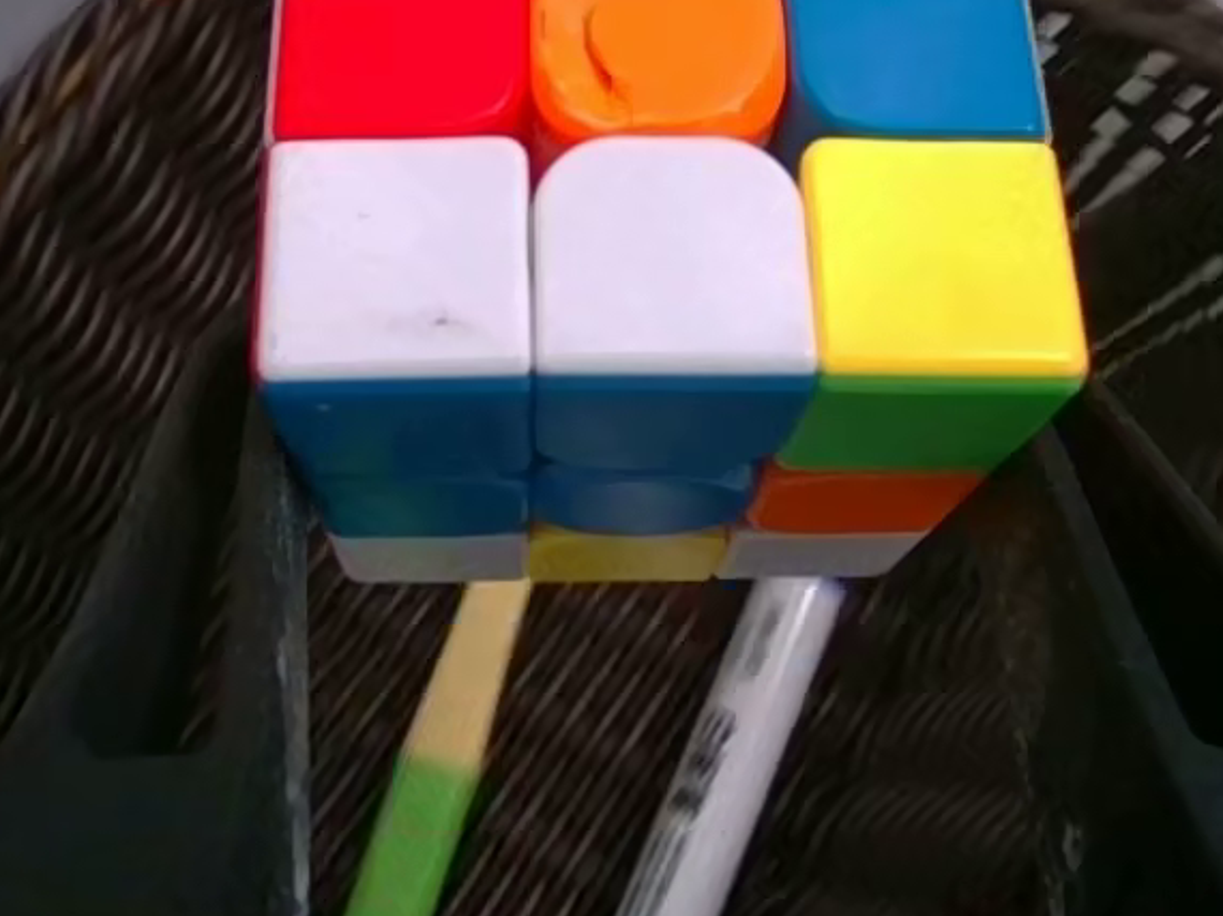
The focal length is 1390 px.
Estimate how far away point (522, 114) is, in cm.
10.7
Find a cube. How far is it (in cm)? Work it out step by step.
Location: (934, 213)
Edges: (931, 468), (936, 142)
Span in pixels = √((936 − 931)² + (468 − 142)²) = 326 px
Real span ≈ 2.6 cm
Depth = focal length × real span / span in pixels = 1390 × 2.6 / 326 = 11.1 cm
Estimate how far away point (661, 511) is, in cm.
12.6
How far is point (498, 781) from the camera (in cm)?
25.3
